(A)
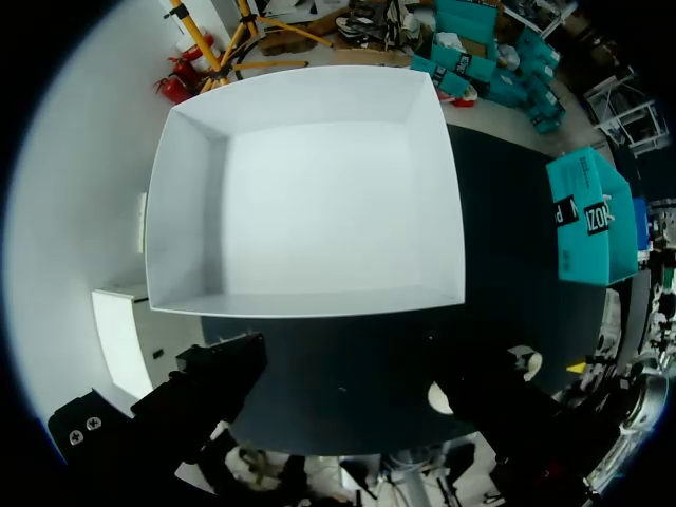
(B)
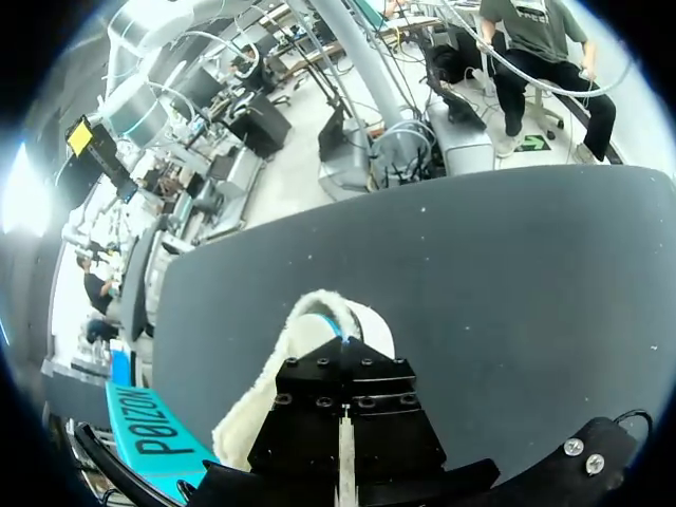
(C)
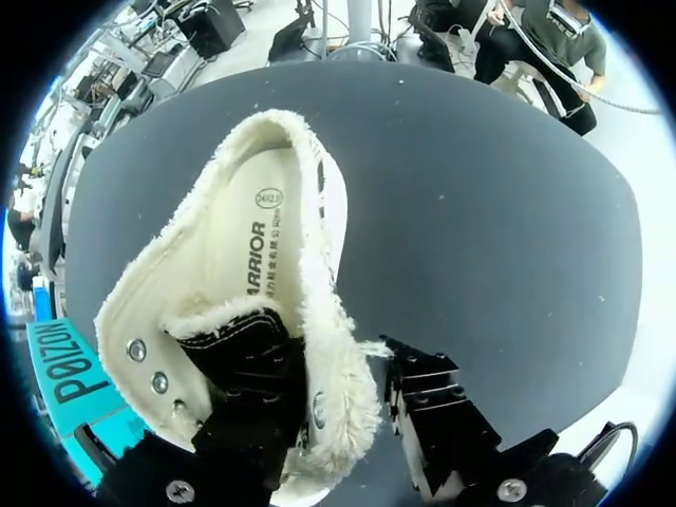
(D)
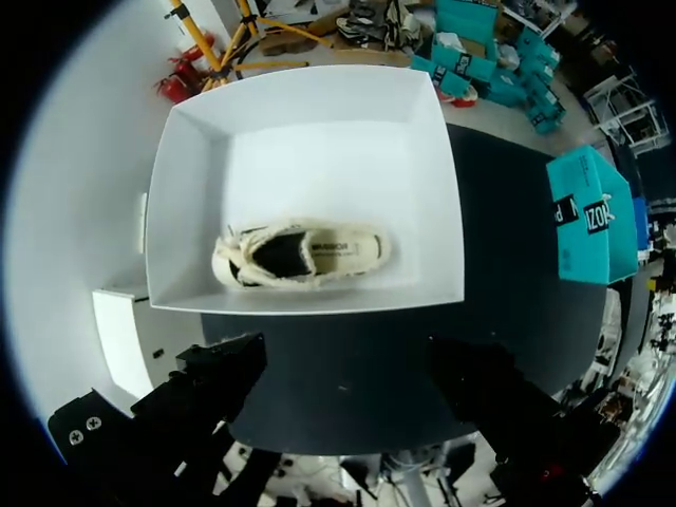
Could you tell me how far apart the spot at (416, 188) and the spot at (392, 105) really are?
Approximately 0.145 metres.
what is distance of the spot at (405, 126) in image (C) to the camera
About 0.138 metres.
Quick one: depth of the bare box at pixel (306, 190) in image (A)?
It's 0.341 metres away.
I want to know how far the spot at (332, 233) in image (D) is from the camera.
The spot at (332, 233) in image (D) sits about 0.308 metres away.
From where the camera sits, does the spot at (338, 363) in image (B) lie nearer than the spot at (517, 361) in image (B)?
yep
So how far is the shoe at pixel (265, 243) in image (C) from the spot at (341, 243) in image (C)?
Around 0.047 metres, point to point.
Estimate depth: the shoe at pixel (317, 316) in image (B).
0.135 metres.
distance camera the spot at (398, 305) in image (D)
It's about 0.204 metres away.
